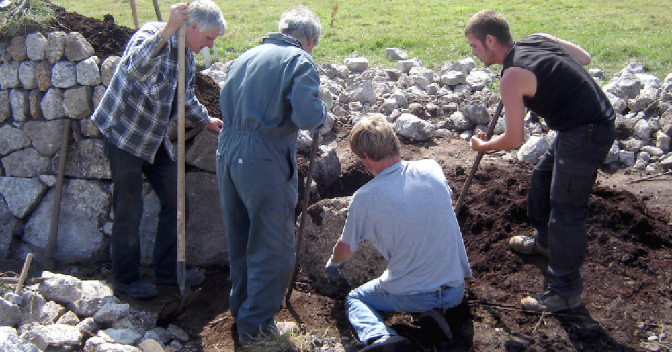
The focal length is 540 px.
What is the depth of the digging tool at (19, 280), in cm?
342.4
